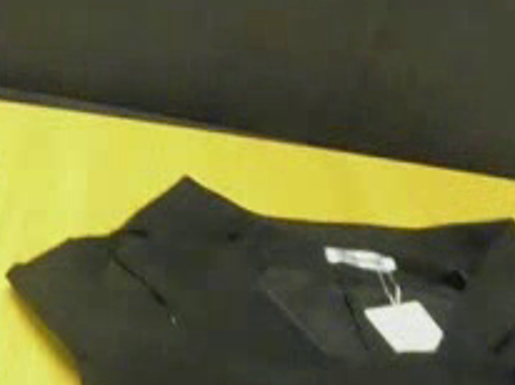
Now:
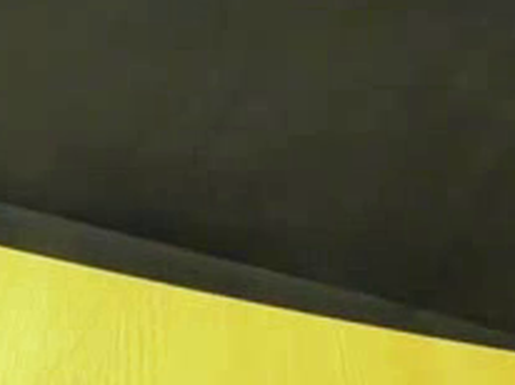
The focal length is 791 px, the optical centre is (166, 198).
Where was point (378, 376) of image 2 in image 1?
[312, 164]
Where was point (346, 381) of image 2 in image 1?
[291, 164]
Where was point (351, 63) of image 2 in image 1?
out of view
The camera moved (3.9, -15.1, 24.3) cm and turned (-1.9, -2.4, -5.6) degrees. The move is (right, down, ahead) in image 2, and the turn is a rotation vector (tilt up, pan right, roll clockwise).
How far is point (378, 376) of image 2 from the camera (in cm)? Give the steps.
Match in image 1: (312, 164)
Lens distortion: too large to triangulate
Depth ≈ 41.2 cm
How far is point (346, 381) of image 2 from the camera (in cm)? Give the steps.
Match in image 1: (291, 164)
Lens distortion: too large to triangulate
Depth ≈ 40.1 cm
